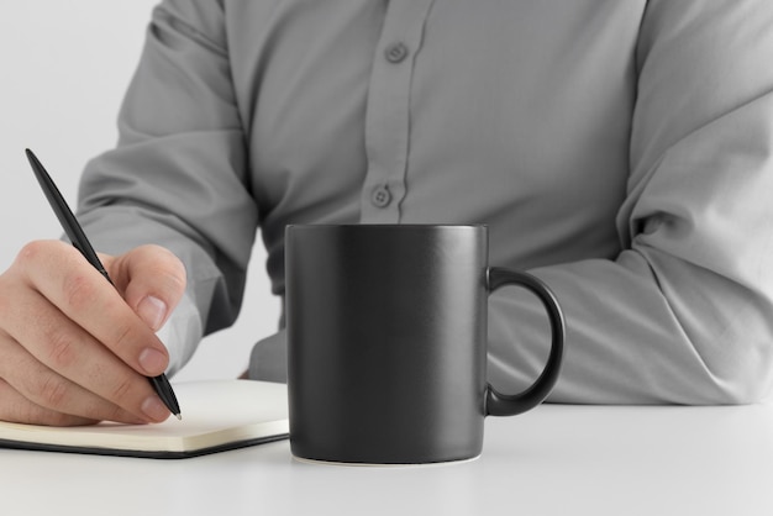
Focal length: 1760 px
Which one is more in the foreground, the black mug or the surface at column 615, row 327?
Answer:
black mug
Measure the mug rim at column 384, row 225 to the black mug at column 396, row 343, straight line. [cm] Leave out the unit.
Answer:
4.8
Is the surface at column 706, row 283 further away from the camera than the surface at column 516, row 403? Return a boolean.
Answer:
true
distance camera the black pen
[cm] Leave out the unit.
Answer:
79.5
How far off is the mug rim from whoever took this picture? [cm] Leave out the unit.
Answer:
69.9
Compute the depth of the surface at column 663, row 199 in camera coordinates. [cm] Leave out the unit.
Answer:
99.4
